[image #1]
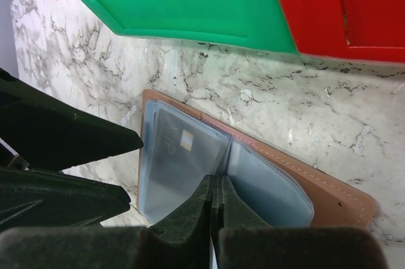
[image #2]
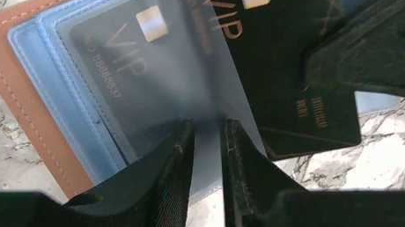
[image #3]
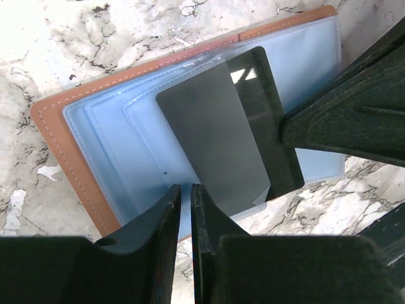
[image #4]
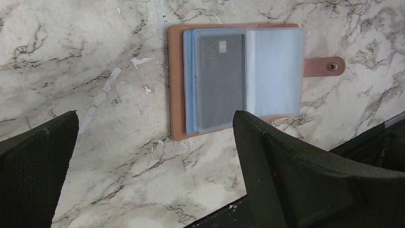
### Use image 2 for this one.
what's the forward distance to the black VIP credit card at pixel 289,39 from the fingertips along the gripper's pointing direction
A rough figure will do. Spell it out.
Two centimetres.

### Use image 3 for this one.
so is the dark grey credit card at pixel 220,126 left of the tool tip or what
No.

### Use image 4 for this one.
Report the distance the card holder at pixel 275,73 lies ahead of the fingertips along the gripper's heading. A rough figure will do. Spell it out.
Ten centimetres.

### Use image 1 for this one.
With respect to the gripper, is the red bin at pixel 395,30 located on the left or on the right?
Right.

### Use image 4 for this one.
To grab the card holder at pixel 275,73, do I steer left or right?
Right.

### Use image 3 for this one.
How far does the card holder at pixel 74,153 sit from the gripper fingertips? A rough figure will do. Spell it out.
Six centimetres.

